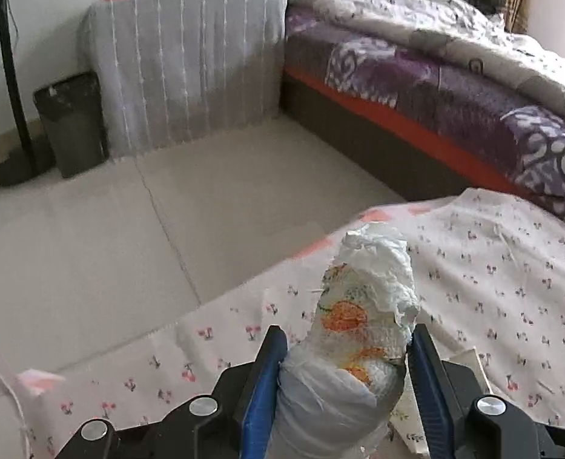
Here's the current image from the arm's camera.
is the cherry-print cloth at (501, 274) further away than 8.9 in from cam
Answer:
yes
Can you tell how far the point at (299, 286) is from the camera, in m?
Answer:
approximately 0.375 m
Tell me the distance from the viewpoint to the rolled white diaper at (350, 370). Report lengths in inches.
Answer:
approximately 3.9 in
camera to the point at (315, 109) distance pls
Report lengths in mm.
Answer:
approximately 1206 mm
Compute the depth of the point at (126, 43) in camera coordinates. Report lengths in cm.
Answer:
approximately 95.2 cm
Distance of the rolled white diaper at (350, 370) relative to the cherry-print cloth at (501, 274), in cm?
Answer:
approximately 37.1 cm
